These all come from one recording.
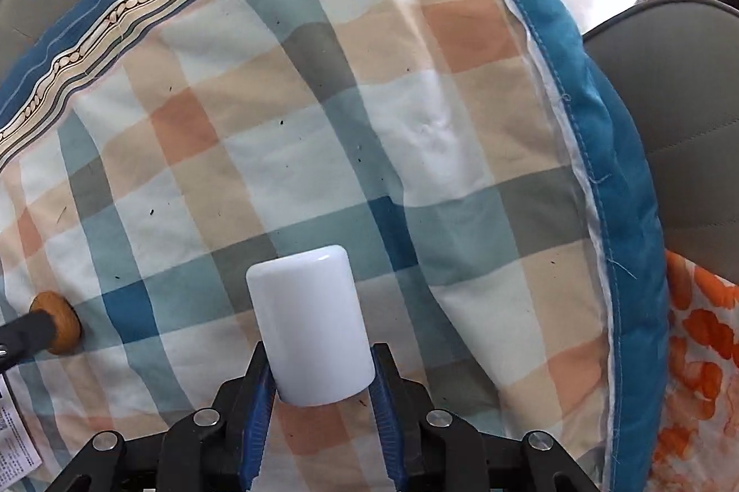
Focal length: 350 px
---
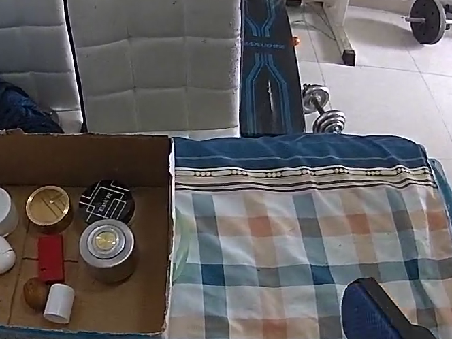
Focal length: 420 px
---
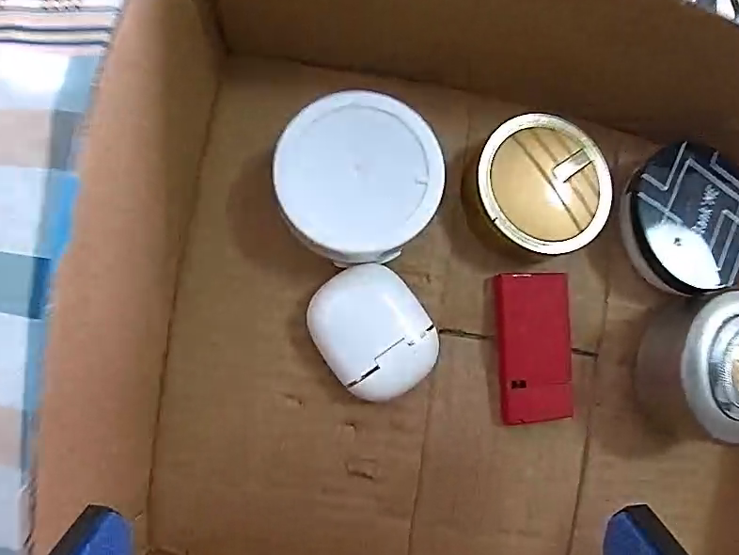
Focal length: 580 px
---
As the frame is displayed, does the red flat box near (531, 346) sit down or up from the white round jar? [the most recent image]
down
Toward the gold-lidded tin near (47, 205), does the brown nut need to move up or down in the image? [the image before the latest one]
up
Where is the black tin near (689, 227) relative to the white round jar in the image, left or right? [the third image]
right
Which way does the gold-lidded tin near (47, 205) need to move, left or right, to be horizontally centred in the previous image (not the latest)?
right
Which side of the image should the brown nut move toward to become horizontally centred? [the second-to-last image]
right
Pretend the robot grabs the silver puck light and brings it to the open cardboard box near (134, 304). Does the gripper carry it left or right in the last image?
left
